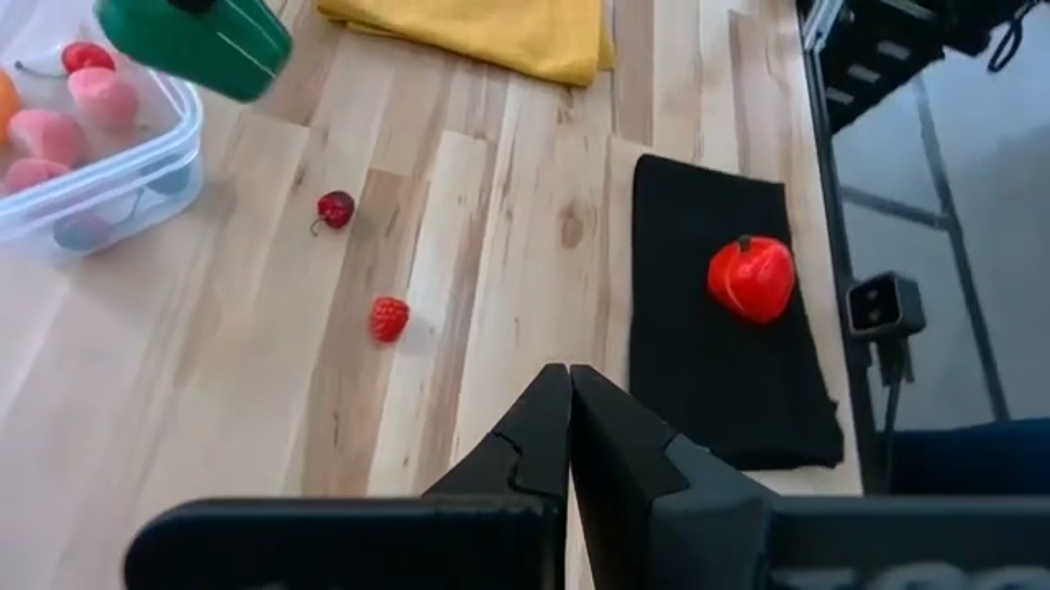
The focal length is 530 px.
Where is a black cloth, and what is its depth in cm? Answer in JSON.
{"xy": [727, 377], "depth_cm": 38.1}
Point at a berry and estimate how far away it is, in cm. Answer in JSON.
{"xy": [388, 320], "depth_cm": 32.0}
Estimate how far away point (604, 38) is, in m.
0.479
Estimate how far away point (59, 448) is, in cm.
26.3
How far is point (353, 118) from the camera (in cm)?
38.1
